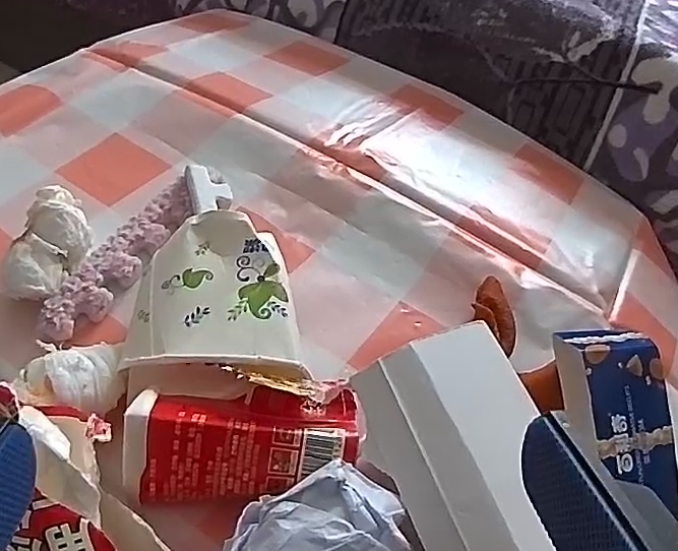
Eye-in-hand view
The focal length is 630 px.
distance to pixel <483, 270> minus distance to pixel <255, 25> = -21 cm.
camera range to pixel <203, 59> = 48 cm.
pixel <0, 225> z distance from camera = 33 cm.
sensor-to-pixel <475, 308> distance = 33 cm.
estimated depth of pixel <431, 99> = 51 cm.
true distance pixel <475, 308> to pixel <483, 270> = 4 cm.
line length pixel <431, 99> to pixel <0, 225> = 35 cm.
